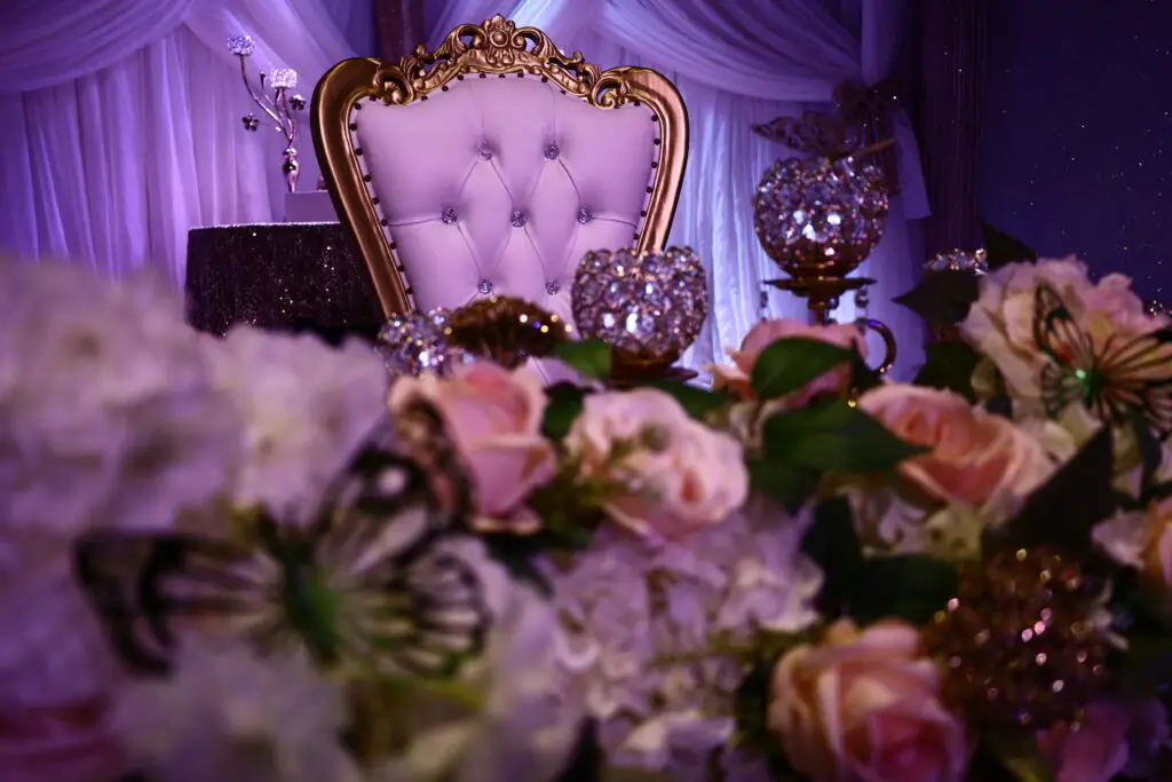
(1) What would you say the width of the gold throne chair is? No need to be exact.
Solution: 0.7 m.
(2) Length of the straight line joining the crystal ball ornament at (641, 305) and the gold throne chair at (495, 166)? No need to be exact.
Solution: 1.7 m.
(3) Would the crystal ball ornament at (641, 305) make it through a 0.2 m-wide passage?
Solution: Yes.
